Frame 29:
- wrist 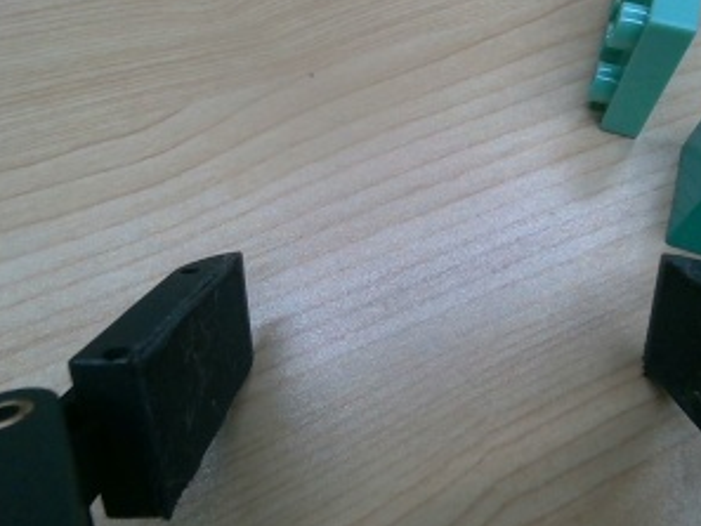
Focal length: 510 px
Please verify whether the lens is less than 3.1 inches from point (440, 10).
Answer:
No.
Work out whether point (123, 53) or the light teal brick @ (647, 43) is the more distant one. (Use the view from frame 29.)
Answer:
Point (123, 53).
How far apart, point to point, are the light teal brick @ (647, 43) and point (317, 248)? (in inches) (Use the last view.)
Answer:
About 3.3 inches.
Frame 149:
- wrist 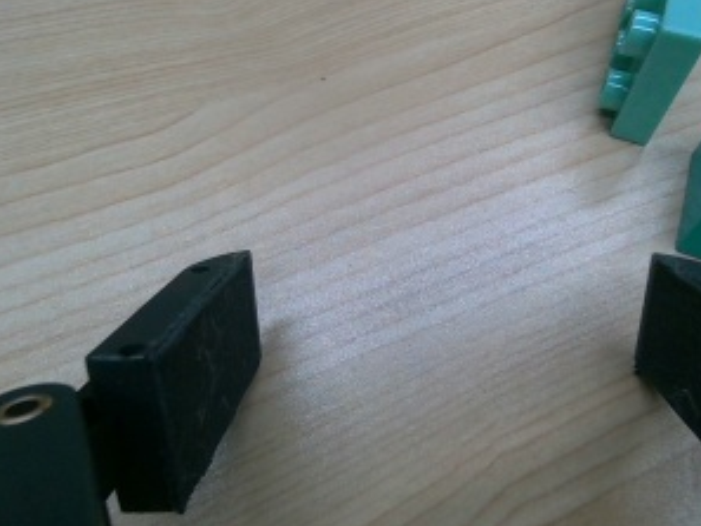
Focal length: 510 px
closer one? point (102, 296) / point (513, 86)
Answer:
Point (102, 296).
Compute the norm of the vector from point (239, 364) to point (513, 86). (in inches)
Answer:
About 4.1 inches.
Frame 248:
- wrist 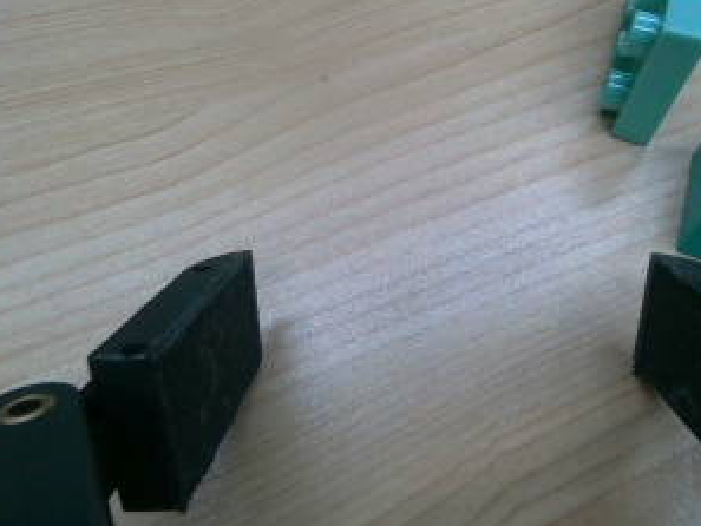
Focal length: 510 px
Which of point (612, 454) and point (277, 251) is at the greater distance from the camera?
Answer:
Point (277, 251).
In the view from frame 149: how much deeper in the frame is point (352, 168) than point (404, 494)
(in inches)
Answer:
About 1.4 inches.
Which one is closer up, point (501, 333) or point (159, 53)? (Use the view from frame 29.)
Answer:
Point (501, 333).
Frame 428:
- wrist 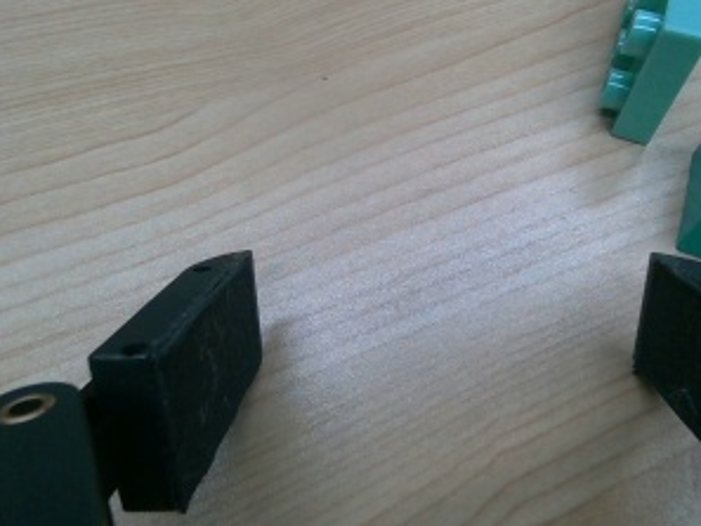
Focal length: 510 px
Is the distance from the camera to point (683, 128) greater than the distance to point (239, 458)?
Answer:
Yes.
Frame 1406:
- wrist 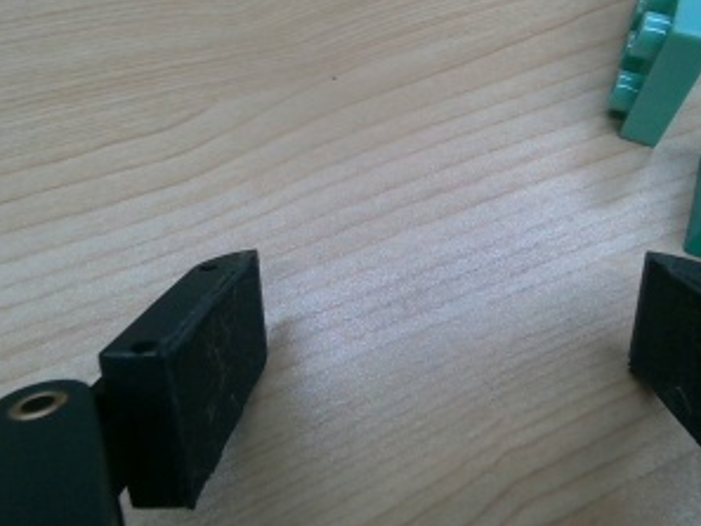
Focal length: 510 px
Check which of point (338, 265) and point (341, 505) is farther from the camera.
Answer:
Point (338, 265).
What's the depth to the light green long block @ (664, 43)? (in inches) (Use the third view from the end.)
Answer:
About 3.9 inches.
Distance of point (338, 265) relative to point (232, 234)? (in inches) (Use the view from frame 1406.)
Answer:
About 1.0 inches.
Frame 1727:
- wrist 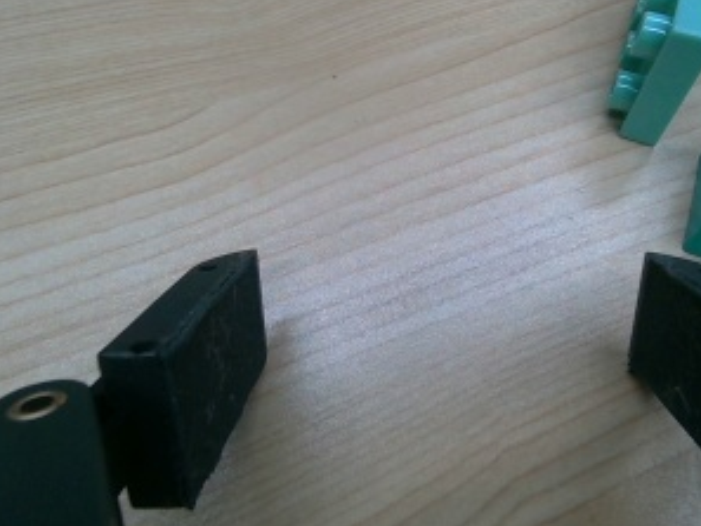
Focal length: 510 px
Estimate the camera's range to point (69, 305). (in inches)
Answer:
About 4.5 inches.
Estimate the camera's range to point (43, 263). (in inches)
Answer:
About 4.7 inches.
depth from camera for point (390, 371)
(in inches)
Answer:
About 4.0 inches.
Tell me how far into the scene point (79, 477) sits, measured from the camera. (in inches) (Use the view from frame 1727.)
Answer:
About 1.8 inches.
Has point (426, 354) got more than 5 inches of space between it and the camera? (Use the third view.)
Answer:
No.
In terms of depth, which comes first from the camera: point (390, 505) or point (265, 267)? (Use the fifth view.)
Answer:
Point (390, 505).
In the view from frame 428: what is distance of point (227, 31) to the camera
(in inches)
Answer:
About 6.0 inches.
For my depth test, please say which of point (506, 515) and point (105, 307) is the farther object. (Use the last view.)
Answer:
Point (105, 307).
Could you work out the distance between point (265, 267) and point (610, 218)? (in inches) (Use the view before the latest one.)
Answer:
About 3.2 inches.
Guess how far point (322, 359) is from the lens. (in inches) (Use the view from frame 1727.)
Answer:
About 4.1 inches.
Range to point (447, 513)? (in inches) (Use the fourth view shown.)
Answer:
About 3.5 inches.
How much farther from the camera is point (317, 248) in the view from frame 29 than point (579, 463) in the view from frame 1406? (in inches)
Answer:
1.0 inches.
